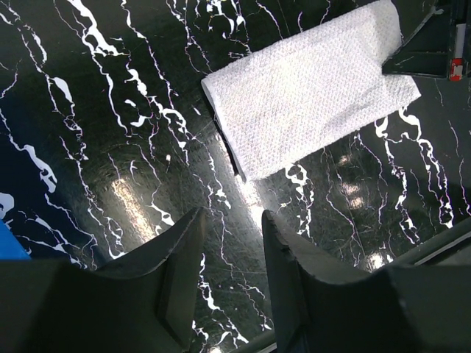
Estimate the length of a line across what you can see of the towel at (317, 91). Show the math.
Actual size ≈ 12.3 cm
Endpoints: (293, 36), (339, 138)
Apparent size = √((339 - 293)² + (138 - 36)²) = 112 px
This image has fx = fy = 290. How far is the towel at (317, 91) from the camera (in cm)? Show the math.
Depth = focal length × actual size / apparent size = 290 × 12.3 / 112 = 31.8 cm
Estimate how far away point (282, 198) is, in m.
0.349
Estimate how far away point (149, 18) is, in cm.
28.9
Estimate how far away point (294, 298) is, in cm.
6.9
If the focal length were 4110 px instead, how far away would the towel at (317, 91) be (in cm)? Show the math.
Depth = focal length × actual size / apparent size = 4110 × 12.3 / 112 = 451.4 cm
